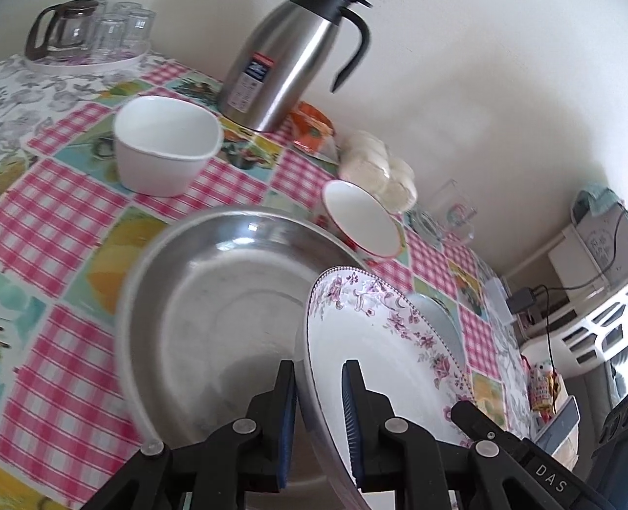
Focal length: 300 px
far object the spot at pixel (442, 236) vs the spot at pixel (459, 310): the spot at pixel (442, 236)
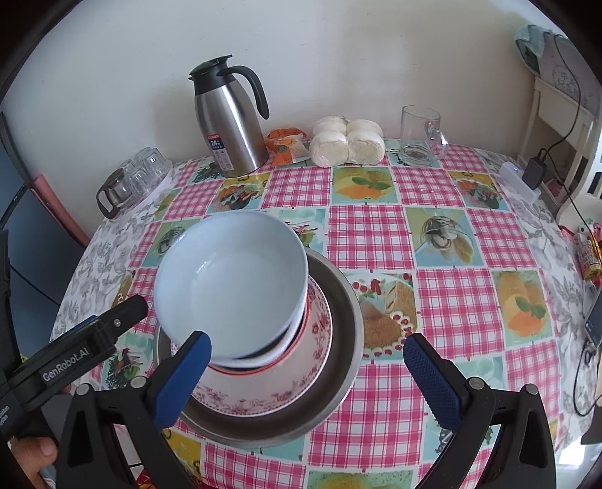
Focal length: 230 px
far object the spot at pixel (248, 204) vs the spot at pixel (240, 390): the spot at pixel (248, 204)
